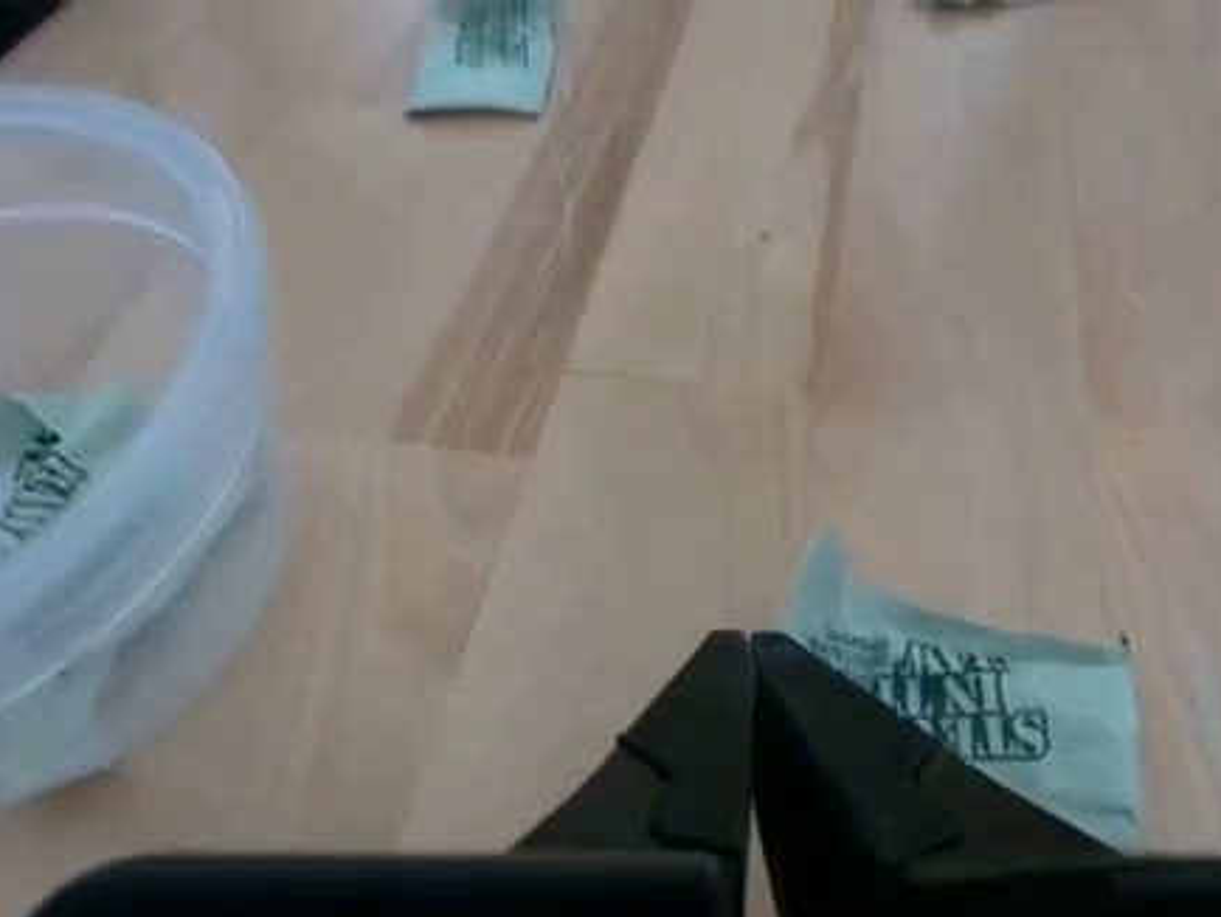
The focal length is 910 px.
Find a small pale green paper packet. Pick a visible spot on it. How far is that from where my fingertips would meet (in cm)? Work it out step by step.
Where the fingertips would meet: at (742, 667), depth ≈ 10.9 cm
Small pale green paper packet: at (490, 52), depth ≈ 23.2 cm
Ahead = object depth - fingertip depth = 23.2 - 10.9 = 12.3 cm
Right of the fingertips ≈ -5.2 cm
Down from the fingertips ≈ -13.6 cm
Total distance = √(ahead² + right² + down²) = √(12.3² + (-5.2)² + (-13.6)²) = 19.1 cm
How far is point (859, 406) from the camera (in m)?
0.162
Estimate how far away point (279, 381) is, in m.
0.174
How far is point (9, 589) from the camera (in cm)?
9.0
